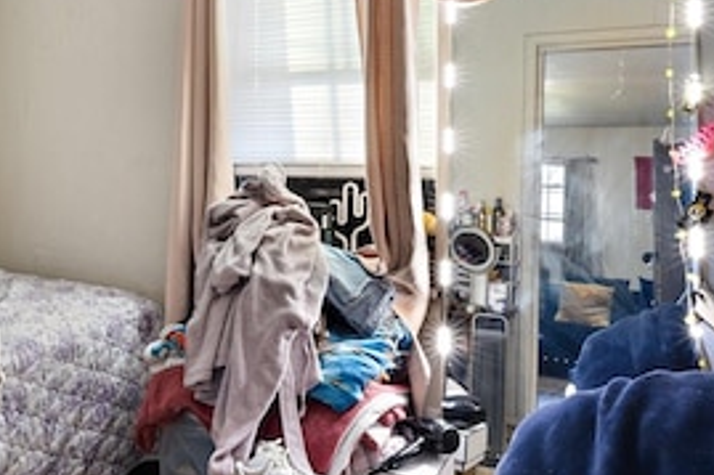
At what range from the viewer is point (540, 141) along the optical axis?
2.43 meters

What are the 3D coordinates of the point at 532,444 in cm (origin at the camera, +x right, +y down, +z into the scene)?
(31, 38, 158)

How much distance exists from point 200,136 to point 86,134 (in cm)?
69

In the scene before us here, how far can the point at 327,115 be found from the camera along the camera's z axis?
2841mm

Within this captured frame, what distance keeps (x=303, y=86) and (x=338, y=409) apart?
1.27 meters

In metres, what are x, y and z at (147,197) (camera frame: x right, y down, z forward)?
(-0.88, -0.17, 3.07)

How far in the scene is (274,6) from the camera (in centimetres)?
285

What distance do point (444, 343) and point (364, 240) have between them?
44 cm

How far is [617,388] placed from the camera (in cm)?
160

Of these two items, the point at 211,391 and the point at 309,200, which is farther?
the point at 309,200

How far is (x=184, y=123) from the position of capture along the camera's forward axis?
9.16 feet

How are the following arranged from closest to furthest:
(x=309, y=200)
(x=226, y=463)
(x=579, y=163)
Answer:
(x=226, y=463) → (x=579, y=163) → (x=309, y=200)

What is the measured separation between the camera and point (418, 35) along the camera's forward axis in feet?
8.55

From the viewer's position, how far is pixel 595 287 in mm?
2406

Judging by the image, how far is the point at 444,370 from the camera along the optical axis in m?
2.61

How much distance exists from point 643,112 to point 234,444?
57.2 inches

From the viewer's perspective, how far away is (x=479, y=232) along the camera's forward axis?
254 cm

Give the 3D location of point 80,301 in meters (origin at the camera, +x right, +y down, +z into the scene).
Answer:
(-1.04, 0.24, 2.75)

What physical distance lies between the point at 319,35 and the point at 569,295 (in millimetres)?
1230

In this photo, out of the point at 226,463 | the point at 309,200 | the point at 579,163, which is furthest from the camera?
the point at 309,200

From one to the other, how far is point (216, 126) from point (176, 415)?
107 centimetres

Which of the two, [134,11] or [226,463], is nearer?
[226,463]

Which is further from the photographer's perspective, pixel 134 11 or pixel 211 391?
pixel 134 11
